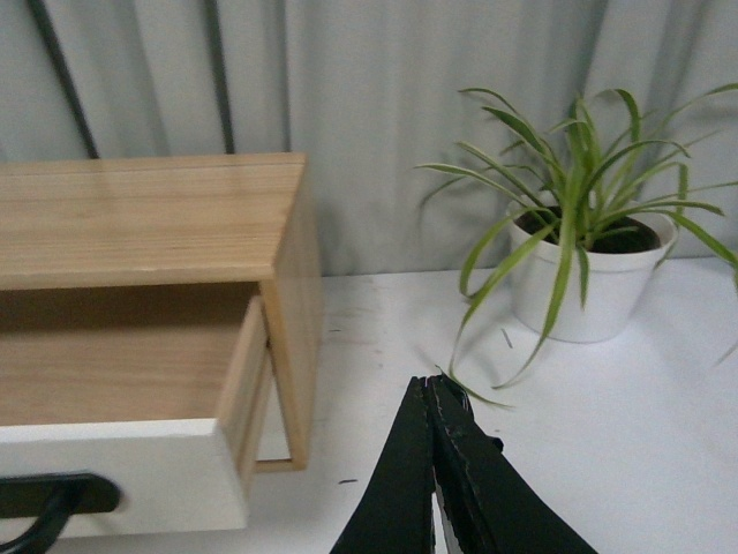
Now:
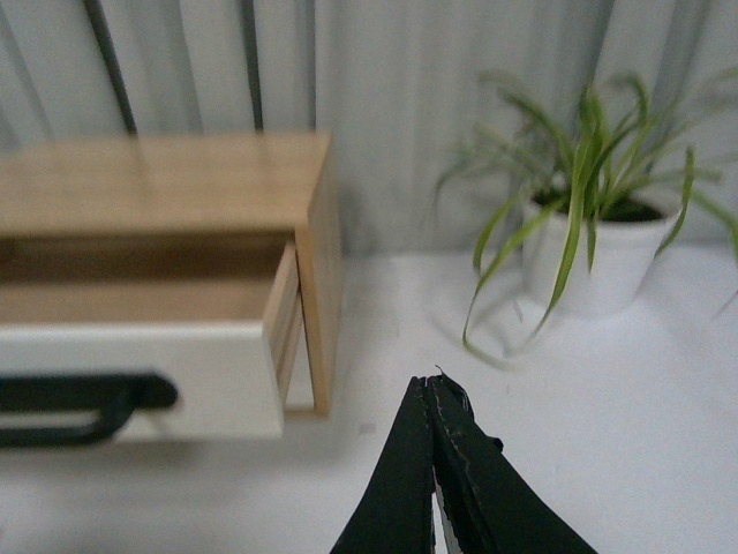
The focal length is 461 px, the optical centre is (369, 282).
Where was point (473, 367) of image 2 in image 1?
hidden
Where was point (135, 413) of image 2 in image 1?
[72, 518]
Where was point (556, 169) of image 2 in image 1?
[546, 187]
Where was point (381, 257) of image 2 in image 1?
[363, 277]
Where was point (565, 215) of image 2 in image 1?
[556, 240]
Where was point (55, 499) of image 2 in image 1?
out of view
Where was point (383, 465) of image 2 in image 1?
on the gripper
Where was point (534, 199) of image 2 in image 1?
[523, 220]
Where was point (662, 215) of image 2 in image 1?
[655, 238]
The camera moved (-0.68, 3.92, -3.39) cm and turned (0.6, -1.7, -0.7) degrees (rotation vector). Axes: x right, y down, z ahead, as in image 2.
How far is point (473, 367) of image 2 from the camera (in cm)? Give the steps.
In image 1: hidden, so can't triangulate
Estimated depth ~ 50.5 cm
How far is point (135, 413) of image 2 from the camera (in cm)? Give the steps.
In image 1: (72, 518)
Lens distortion: small
With the camera's turn undone = (72, 518) rotated by (-0.6, 1.7, 0.7) degrees = (87, 516)
Disparity in y = 516 - 413 = 103 px
Pixels from centre = 516 - 282 = 234 px
Depth = (focal length * move down - pixels from centre * move ahead) / disparity = (461 * 3.92 - 234 * (-3.39)) / 103 = (1807.12 - (-793.26)) / 103 = 2600.38 / 103 = 25.2 cm
